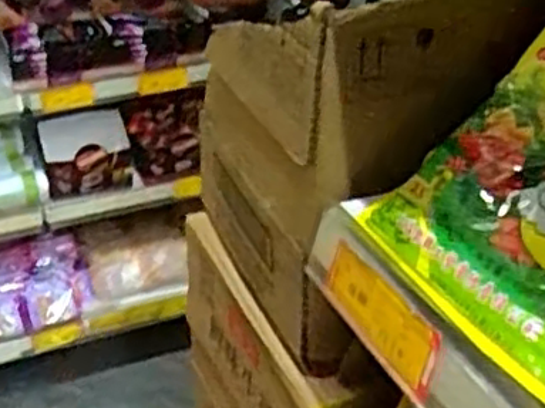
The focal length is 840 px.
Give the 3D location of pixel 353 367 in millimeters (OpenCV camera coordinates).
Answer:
(59, 120, 641)

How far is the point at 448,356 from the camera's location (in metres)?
0.418

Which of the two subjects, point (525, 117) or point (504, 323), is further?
point (525, 117)

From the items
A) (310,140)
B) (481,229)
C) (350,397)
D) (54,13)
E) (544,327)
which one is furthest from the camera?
(54,13)

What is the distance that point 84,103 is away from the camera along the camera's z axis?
151.3 centimetres

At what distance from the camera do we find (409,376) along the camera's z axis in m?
0.444

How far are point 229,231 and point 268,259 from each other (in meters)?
0.090

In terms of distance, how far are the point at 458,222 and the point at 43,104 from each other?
3.961 feet

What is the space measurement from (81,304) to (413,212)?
1379 mm

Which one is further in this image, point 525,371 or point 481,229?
point 481,229

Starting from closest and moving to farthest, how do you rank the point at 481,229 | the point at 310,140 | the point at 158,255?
the point at 481,229 < the point at 310,140 < the point at 158,255

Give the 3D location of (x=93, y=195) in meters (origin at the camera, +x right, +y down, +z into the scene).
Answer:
(-0.353, -0.017, 1.627)

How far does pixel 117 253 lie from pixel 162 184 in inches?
7.81

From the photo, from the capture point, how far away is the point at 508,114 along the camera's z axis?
459mm

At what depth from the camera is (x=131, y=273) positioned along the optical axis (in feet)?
5.726

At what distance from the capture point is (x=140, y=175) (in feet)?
5.455

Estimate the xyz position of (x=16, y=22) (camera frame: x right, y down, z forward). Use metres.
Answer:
(-0.469, -0.333, 1.479)

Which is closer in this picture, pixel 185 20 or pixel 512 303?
pixel 512 303

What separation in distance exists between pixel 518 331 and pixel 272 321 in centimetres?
29.6

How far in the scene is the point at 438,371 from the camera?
426mm

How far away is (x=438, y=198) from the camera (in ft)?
1.479

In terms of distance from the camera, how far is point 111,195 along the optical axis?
1638 millimetres

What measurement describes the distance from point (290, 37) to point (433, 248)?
0.157 metres
